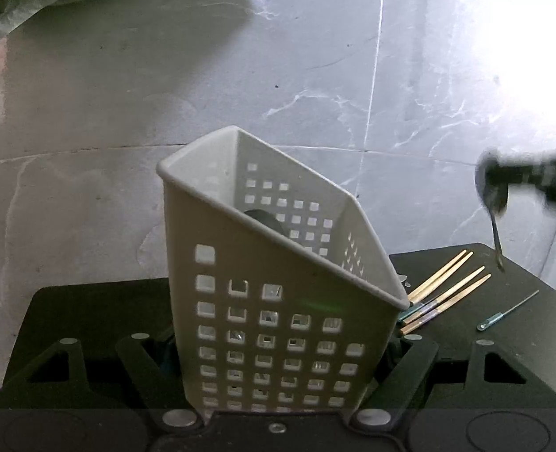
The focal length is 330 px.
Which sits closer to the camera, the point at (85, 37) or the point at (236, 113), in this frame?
point at (85, 37)
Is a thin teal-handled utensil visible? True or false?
true
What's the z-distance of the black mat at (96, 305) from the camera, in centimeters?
28.5
